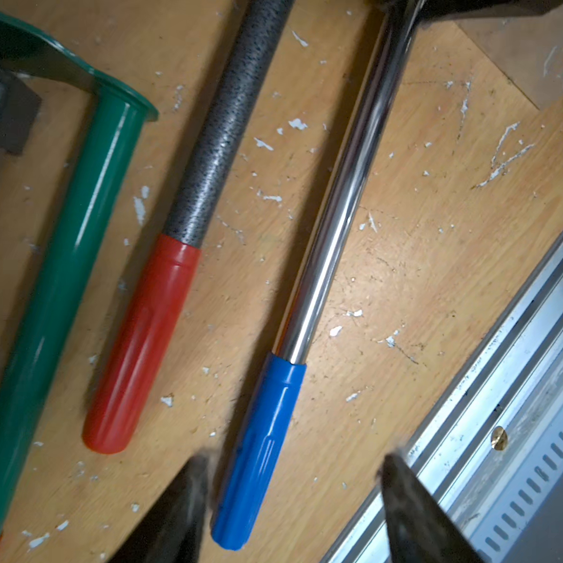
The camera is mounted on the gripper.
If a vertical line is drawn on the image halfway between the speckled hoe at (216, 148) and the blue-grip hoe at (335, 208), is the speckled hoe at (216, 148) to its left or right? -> left
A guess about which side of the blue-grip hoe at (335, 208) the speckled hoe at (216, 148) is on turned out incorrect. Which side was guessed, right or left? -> right
